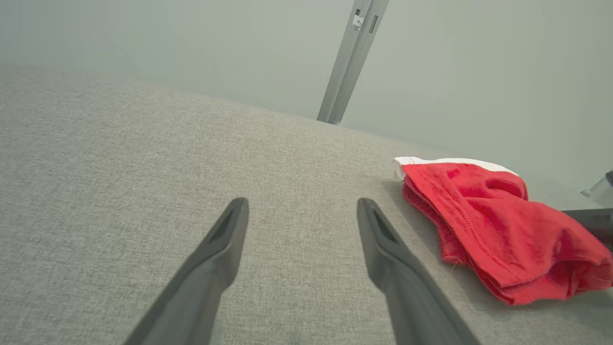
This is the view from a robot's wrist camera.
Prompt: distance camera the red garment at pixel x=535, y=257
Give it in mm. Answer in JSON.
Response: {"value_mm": 209}

